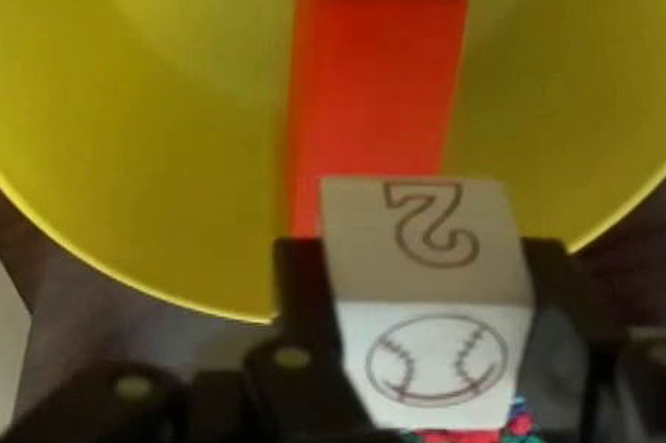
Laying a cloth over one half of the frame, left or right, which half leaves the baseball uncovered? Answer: Left
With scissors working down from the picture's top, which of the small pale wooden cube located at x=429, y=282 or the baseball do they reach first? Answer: The small pale wooden cube
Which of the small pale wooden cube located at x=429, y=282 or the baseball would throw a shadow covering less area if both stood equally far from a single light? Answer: The baseball
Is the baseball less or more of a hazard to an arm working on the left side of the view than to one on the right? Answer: Less
